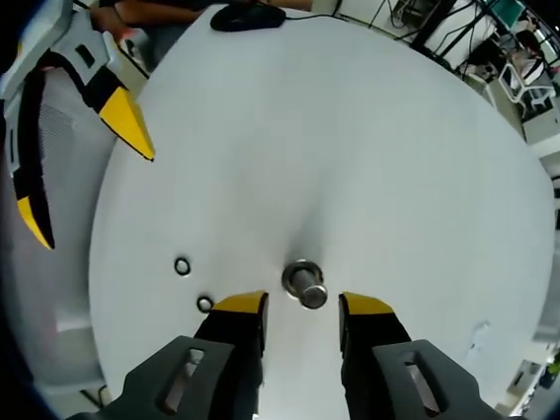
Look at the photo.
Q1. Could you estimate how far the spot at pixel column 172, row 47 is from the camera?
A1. 8.4 in

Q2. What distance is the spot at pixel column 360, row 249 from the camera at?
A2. 7.6 in

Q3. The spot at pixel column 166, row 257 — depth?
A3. 7.3 in

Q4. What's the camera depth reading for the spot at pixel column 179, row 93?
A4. 8.0 in

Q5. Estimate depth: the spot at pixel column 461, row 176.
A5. 8.1 in

